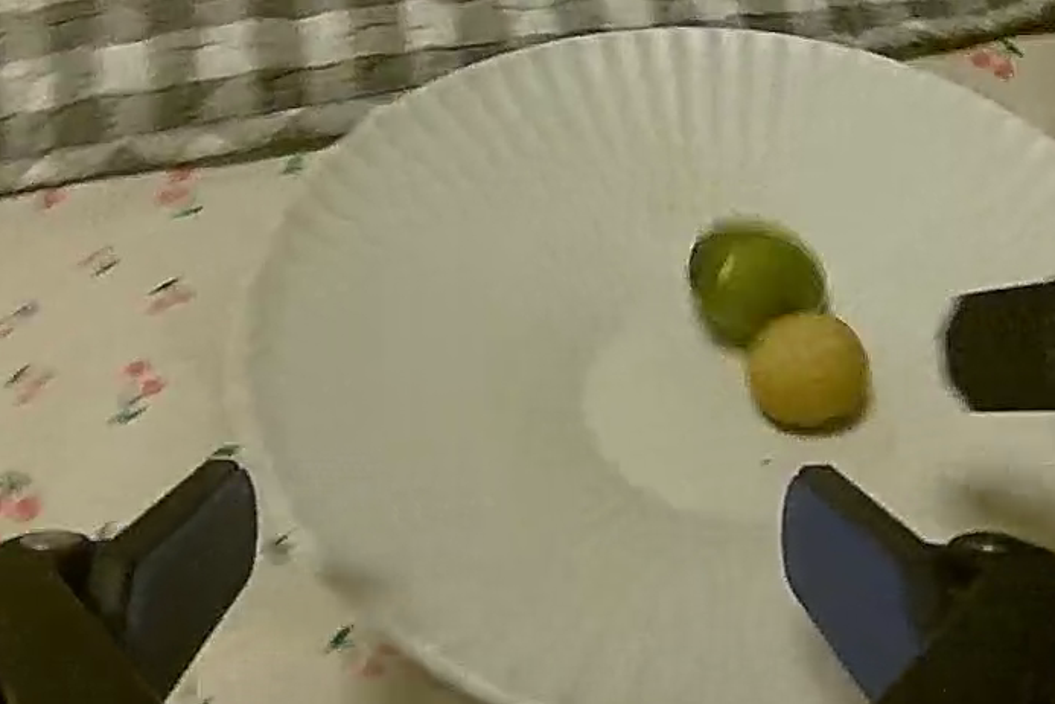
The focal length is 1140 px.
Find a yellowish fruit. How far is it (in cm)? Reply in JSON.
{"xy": [806, 364], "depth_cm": 24.6}
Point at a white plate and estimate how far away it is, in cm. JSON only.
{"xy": [484, 392], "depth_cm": 25.0}
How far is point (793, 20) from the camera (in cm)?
35.5
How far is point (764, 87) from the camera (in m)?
0.307
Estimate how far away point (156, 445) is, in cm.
25.0
